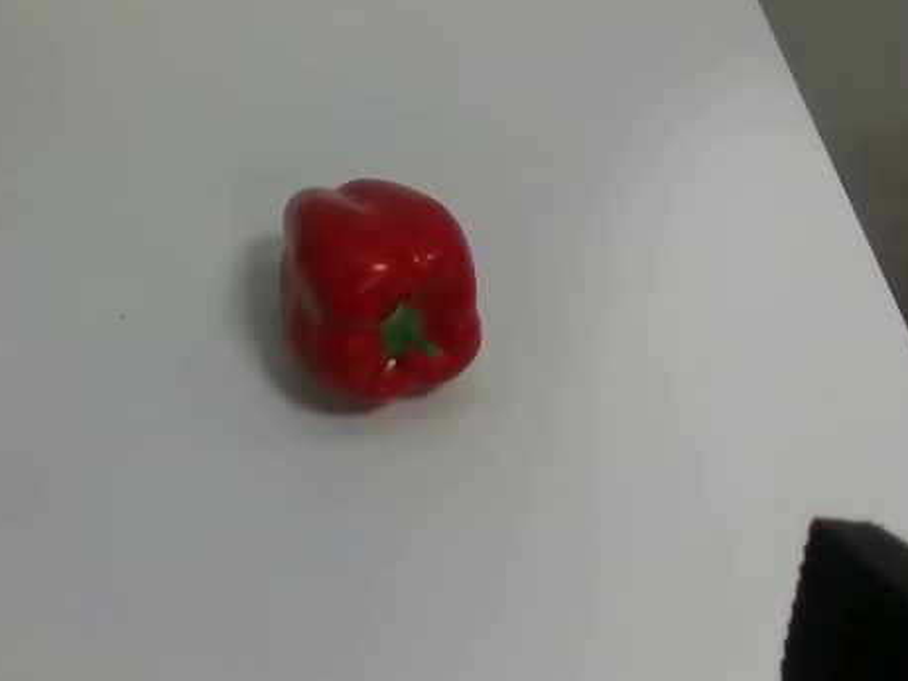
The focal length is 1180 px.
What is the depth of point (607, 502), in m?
0.431
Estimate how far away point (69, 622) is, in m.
0.393
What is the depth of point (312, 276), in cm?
43.2
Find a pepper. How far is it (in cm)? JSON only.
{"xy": [379, 284], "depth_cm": 42.3}
